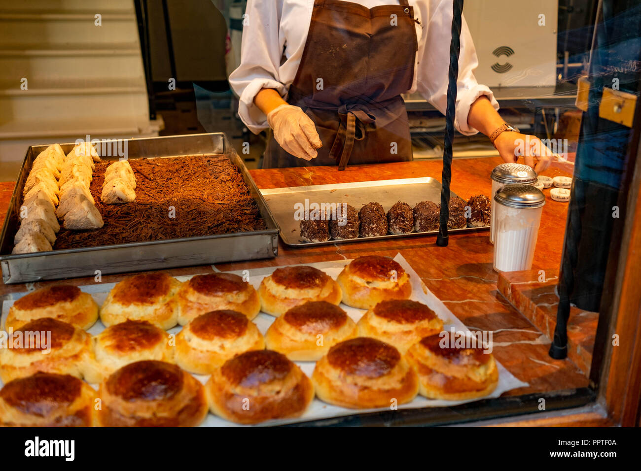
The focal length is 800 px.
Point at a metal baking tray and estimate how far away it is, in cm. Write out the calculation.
Pixel: (352, 198)
Opposite edges: (271, 209), (454, 196)
Size in the image = sqrt((454 - 271)^2 + (209 - 196)^2) = 183 px
Real size: about 32.5 cm
Depth = focal length * real size / size in the image = 800 * 32.5 / 183 = 142.1 cm
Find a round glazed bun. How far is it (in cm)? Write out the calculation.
Pixel: (151, 397)
Opposite edges: (98, 396), (205, 398)
Size in the image = sqrt((205 - 98)^2 + (398 - 396)^2) = 107 px
Real size: about 11.6 cm
Depth = focal length * real size / size in the image = 800 * 11.6 / 107 = 86.7 cm
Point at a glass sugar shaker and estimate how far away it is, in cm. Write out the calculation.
Pixel: (516, 226)
Opposite edges: (510, 271), (521, 185)
Size in the image = sqrt((521 - 510)^2 + (271 - 185)^2) = 87 px
Real size: about 12.2 cm
Depth = focal length * real size / size in the image = 800 * 12.2 / 87 = 112.2 cm
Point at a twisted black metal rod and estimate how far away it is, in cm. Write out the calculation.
Pixel: (567, 271)
Opposite edges: (557, 358), (579, 183)
Size in the image = sqrt((579 - 557)^2 + (358 - 183)^2) = 176 px
Real size: about 21.0 cm
Depth = focal length * real size / size in the image = 800 * 21.0 / 176 = 95.5 cm
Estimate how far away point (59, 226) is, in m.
1.24
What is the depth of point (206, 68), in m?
1.58
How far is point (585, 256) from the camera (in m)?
0.95
